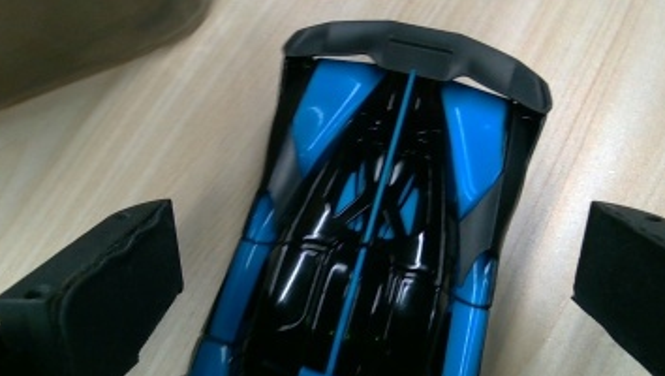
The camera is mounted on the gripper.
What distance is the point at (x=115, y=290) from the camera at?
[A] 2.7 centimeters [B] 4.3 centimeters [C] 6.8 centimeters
[C] 6.8 centimeters
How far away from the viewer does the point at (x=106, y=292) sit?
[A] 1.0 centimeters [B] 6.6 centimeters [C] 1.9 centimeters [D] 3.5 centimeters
[B] 6.6 centimeters
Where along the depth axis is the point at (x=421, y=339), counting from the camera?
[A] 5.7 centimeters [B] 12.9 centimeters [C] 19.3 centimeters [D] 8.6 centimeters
[D] 8.6 centimeters
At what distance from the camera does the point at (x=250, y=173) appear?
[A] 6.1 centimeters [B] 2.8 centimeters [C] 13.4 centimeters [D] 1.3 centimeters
[C] 13.4 centimeters
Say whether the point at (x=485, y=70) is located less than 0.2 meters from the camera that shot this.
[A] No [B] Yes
[B] Yes
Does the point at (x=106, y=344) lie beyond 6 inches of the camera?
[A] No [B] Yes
[A] No
